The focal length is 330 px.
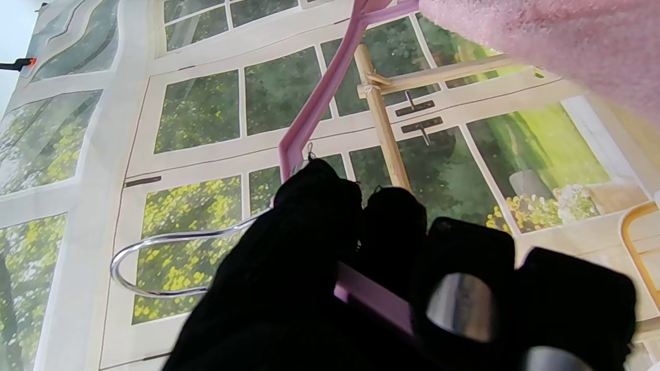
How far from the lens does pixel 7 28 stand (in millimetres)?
900

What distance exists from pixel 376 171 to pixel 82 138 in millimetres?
581

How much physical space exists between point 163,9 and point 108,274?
0.67m

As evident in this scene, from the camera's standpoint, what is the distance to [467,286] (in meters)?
0.08

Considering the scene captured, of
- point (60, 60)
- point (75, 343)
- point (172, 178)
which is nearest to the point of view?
point (75, 343)

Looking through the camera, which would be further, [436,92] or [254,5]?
[254,5]

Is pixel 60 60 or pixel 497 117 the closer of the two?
pixel 497 117

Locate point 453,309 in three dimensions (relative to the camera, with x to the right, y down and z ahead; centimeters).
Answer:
(3.0, 3.0, 7.9)

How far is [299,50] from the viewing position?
71.7 cm

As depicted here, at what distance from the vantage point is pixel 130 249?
1.669 feet

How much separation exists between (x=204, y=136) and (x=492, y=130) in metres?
0.53

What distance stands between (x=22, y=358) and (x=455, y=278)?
2.118ft

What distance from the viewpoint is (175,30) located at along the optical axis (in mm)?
783

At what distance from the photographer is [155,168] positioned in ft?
1.95

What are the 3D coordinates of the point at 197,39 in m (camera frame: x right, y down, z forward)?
(-0.308, -0.339, 0.761)

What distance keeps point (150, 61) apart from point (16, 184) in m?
0.36

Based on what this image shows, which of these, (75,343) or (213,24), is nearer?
(75,343)

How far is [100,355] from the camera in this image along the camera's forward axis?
17.48 inches

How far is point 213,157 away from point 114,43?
45.2 centimetres

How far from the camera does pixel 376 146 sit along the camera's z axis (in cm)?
59.3

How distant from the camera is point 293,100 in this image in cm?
65.1

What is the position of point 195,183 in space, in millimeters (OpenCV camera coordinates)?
(-237, -4, 573)

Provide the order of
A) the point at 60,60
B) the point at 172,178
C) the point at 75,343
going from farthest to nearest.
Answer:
the point at 60,60 → the point at 172,178 → the point at 75,343
